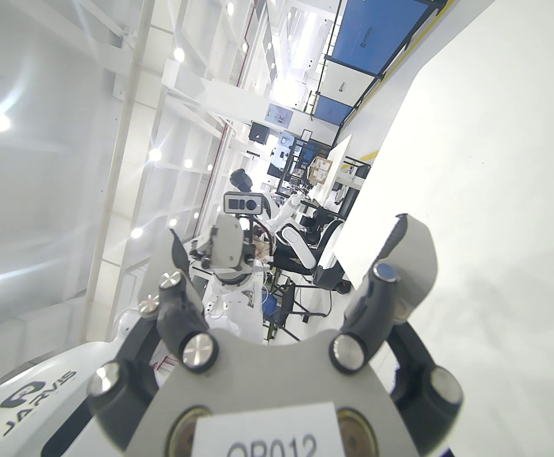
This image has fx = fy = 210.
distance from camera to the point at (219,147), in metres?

5.897 m

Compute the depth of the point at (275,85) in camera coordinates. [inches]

223.8 in

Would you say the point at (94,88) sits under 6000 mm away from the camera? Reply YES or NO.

YES

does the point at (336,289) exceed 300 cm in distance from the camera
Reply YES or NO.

NO

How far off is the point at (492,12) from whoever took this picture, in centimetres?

32.2 cm

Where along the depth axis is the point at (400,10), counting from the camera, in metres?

2.230 m

